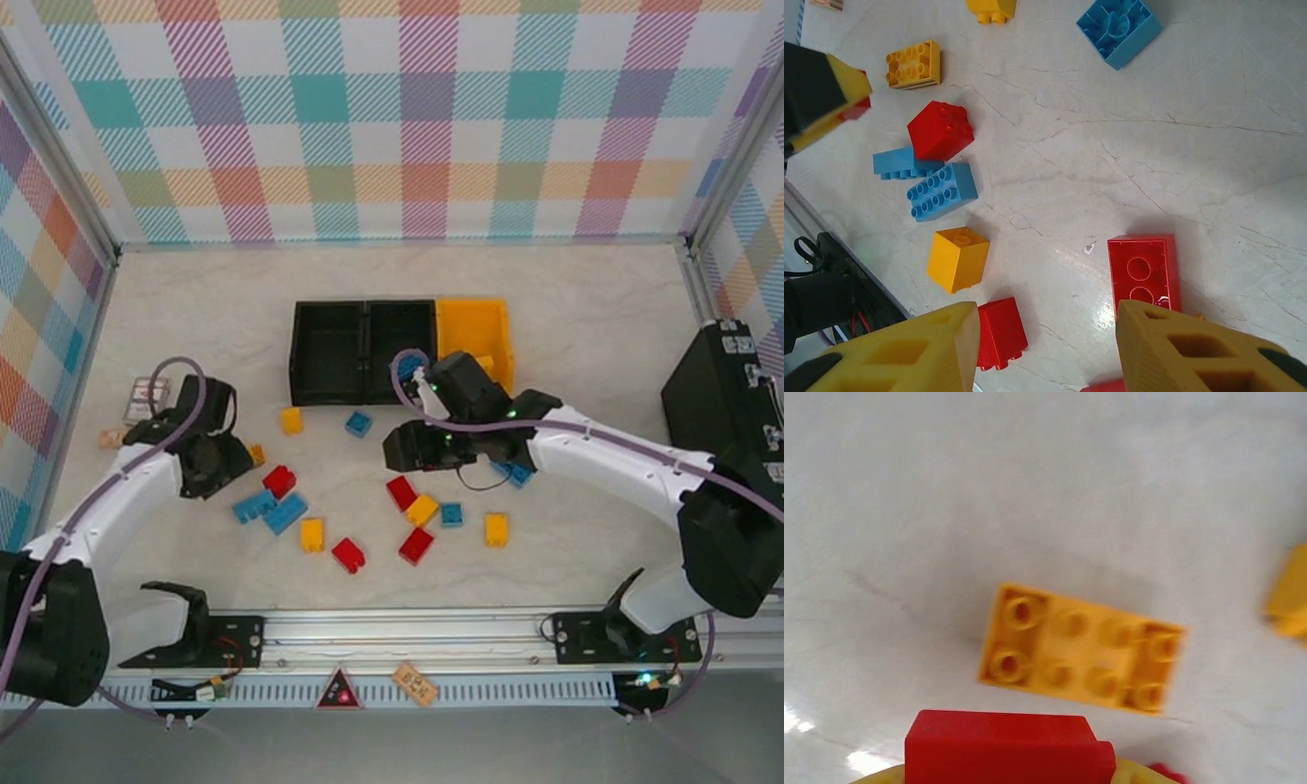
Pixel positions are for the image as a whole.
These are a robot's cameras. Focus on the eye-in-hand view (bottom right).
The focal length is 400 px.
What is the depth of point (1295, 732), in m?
0.168
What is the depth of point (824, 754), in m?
0.135
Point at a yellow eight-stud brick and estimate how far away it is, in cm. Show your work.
Location: (1083, 648)
Edges: (1070, 700), (1093, 603)
Span in the image = sqrt((1093 - 1070)**2 + (700 - 603)**2) = 100 px
Real span ~ 3.1 cm
Distance = focal length * real span / span in the image = 400 * 3.1 / 100 = 12.4 cm
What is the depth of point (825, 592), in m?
0.126
